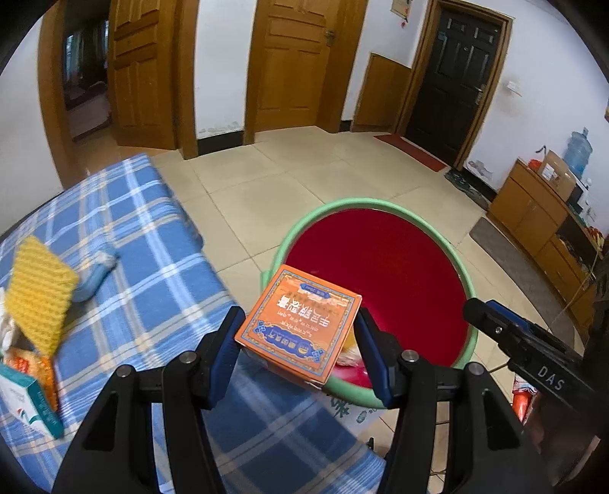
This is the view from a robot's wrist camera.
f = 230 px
What distance is the spot at pixel column 448, row 244 from the camera at? In inches, please. Roughly is fine.

about 10 inches

How far is the spot at pixel column 143, row 215 away from the spot at pixel column 448, row 244? In inches, please. Roughly is fine.

about 15 inches

What distance separates the spot at pixel column 383, row 418 from the camera? In inches, please. Roughly is fine.

about 22 inches

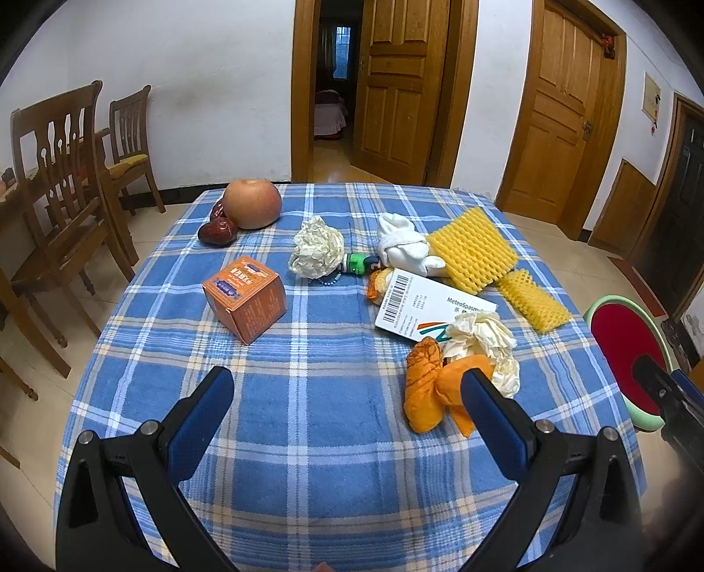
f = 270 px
What distance is the spot at pixel column 432, row 167 from the camera at? In inches, please. Roughly is fine.

about 63 inches

How far is the spot at pixel column 278, row 481 away from the spot at pixel column 560, row 271? In inches, please. Roughly is fine.

about 72 inches

What distance separates the spot at pixel column 358, row 348 from the camera? In inches, please. Roughly is fine.

about 8 inches

